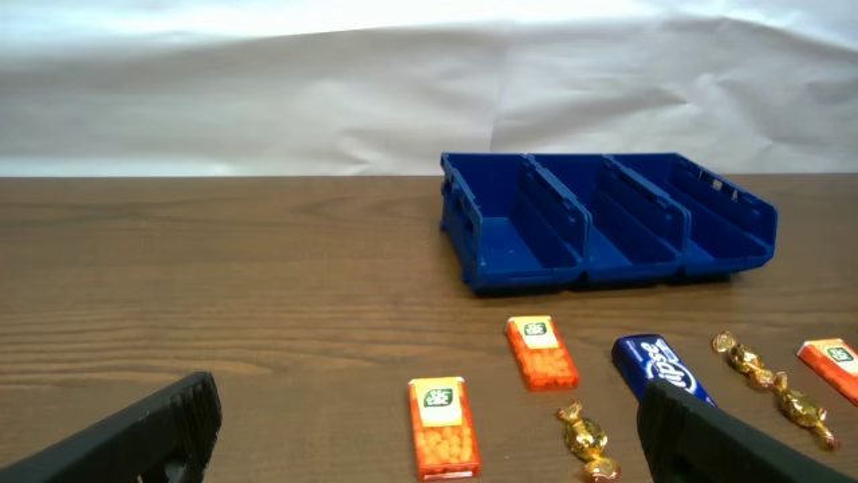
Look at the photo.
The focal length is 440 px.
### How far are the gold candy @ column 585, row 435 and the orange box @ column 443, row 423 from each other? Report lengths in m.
0.091 m

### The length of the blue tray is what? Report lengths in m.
0.324 m

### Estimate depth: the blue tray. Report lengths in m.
0.407 m

